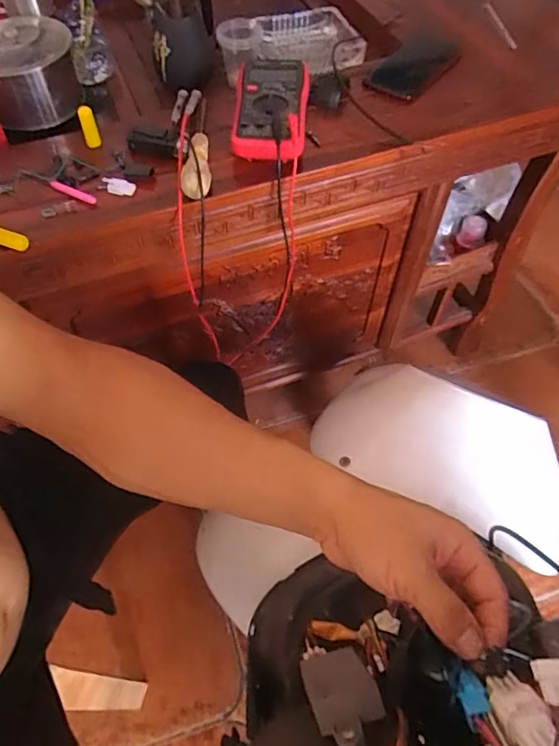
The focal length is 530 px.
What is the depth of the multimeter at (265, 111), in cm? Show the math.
Edge pixels: (270, 59), (270, 162)
Actual size across the line of sight ≈ 13.0 cm
Size in the image = 162 - 59 = 103 px
Depth = focal length · actual size / size in the image = 530 · 13.0 / 103 = 66.9 cm
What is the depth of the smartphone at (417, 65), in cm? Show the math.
Edge pixels: (364, 86), (457, 46)
Actual size across the line of sight ≈ 14.5 cm
Size in the image = √((457 - 364)² + (86 - 46)²) = 101 px
Depth = focal length · actual size / size in the image = 530 · 14.5 / 101 = 76.1 cm
